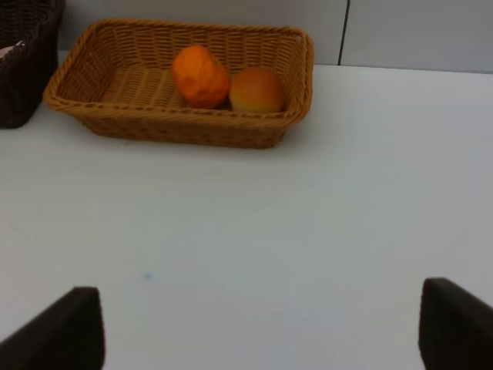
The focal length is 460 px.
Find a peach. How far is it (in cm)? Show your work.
Location: (256, 91)
Edges: (229, 89), (283, 89)
Size in the image = 283 - 229 = 54 px
True size ≈ 5.9 cm
Distance = focal length · true size / size in the image = 460 · 5.9 / 54 = 50.3 cm
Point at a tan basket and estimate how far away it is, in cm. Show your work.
Location: (185, 127)
Edges: (52, 77), (312, 89)
Size in the image = √((312 - 52)² + (89 - 77)²) = 260 px
True size ≈ 27.5 cm
Distance = focal length · true size / size in the image = 460 · 27.5 / 260 = 48.7 cm
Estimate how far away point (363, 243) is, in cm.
41.2
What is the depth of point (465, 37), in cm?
56.5
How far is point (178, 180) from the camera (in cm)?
47.1
